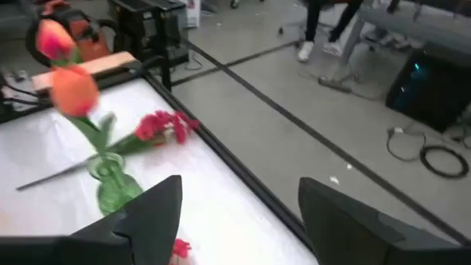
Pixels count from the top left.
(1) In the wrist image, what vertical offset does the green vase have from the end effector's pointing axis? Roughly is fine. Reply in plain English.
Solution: Jog 15 centimetres down.
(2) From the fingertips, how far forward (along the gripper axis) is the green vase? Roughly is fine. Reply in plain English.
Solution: The green vase is 25 centimetres ahead.
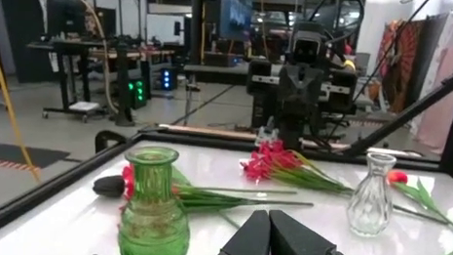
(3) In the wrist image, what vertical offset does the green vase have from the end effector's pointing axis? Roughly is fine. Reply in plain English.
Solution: Jog 10 centimetres down.
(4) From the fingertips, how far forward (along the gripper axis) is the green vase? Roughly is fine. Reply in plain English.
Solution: The green vase is 17 centimetres ahead.
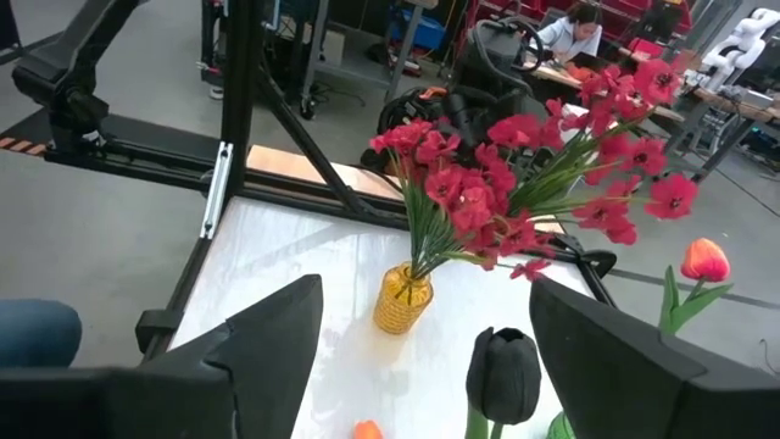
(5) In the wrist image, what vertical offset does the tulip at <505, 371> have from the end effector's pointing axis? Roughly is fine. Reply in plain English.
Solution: Jog 7 centimetres down.
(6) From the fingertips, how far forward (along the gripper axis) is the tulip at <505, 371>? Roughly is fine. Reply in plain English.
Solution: The tulip at <505, 371> is 4 centimetres ahead.
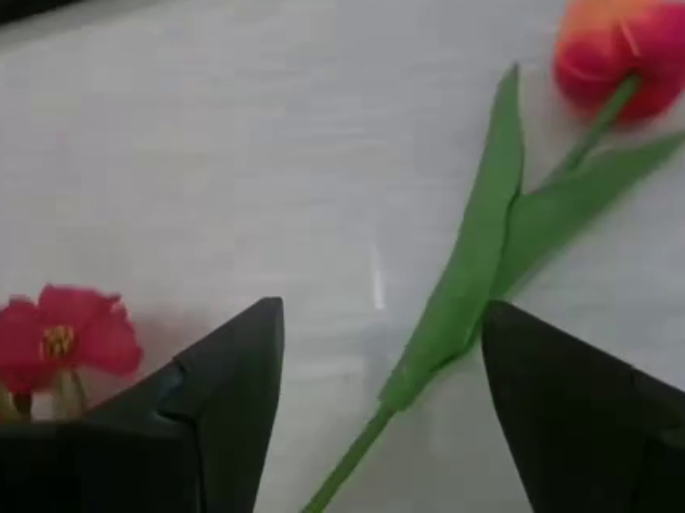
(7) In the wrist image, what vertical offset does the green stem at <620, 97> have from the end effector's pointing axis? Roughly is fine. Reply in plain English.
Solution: Jog 4 centimetres up.
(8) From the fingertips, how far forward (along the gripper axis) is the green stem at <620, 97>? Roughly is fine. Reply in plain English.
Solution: The green stem at <620, 97> is 4 centimetres ahead.
